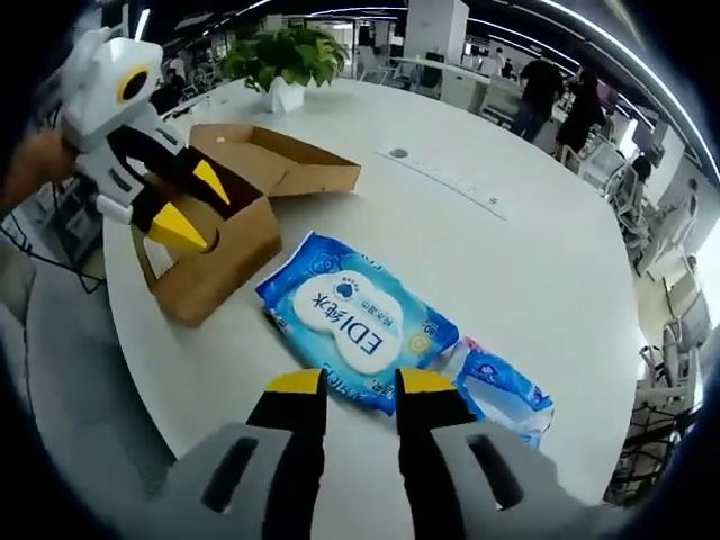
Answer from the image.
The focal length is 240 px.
At what distance from the camera does point 168,241 appear? A rough figure will do.
=> 12 centimetres
Let me know the depth of point 500,98. A rough figure will do.
=> 191 centimetres
Say the depth of the wipes pack at pixel 354,320. A rough figure will do.
=> 21 centimetres
please estimate depth for point 311,376
A rough figure will do.
=> 9 centimetres
Assess if point 389,142 is at a larger distance from the camera than point 457,95.
=> No
Give the depth of point 412,248 relative to the camera. A rough figure will do.
=> 30 centimetres
